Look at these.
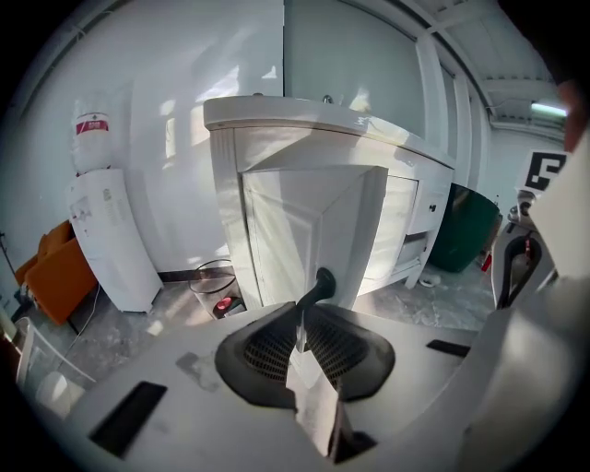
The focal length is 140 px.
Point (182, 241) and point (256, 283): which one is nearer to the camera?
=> point (256, 283)
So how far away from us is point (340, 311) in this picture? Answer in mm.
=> about 85 mm
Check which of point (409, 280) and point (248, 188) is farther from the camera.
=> point (409, 280)
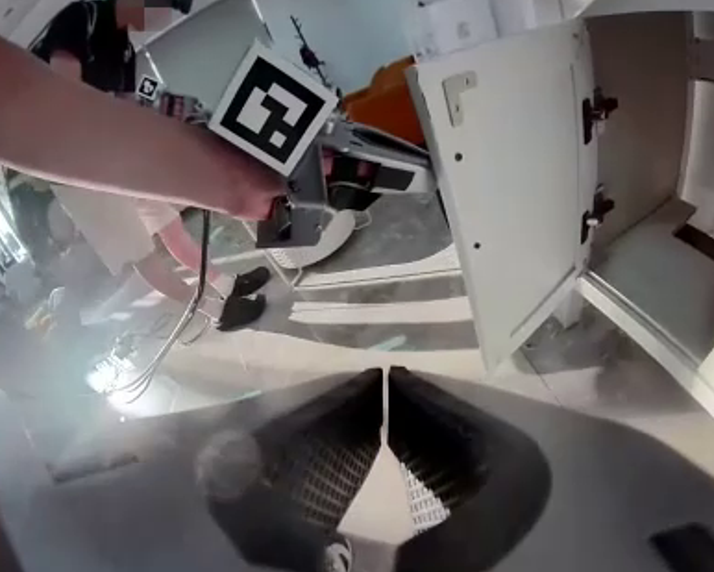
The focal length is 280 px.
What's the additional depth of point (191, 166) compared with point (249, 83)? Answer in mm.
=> about 44 mm
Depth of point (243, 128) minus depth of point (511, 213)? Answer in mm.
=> about -109 mm
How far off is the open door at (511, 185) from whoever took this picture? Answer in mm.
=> about 249 mm
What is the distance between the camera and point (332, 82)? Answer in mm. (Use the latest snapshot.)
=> about 3002 mm
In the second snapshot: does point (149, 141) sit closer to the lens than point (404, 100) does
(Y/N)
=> Y
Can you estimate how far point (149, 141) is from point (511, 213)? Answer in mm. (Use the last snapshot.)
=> about 345 mm
